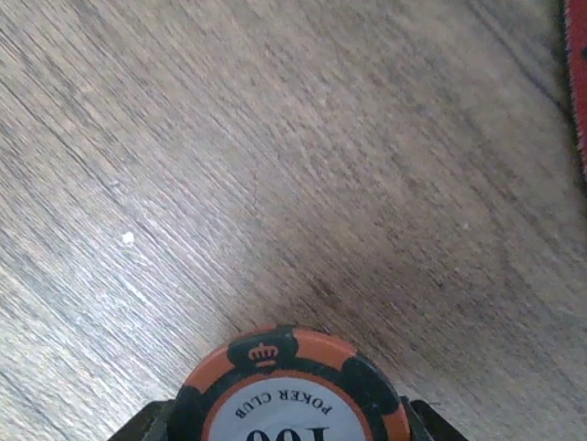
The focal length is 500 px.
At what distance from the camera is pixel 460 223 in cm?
11.4

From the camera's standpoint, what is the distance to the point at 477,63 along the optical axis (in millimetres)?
111

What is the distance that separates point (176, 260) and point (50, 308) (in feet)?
0.110

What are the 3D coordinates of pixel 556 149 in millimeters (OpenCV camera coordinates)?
(58, -15, 112)

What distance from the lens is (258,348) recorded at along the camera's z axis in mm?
82

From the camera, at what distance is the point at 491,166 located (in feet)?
0.369

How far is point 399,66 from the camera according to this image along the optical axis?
111 mm

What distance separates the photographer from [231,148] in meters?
0.114

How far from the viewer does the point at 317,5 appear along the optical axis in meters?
0.111

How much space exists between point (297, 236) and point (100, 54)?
2.38 inches

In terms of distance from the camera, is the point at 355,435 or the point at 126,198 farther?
the point at 126,198

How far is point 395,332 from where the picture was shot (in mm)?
116

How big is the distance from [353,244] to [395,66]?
0.131ft

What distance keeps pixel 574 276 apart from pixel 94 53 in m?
0.120

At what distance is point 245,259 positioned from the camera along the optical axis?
11.6 cm

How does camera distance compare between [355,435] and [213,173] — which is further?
[213,173]

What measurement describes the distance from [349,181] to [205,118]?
35mm

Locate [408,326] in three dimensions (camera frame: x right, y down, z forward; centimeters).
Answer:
(2.7, 2.5, 11.6)

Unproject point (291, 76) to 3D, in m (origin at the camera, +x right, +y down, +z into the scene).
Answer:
(0.000, -0.032, 0.112)

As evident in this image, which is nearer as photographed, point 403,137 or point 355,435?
point 355,435

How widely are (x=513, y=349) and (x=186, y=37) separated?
0.103 meters
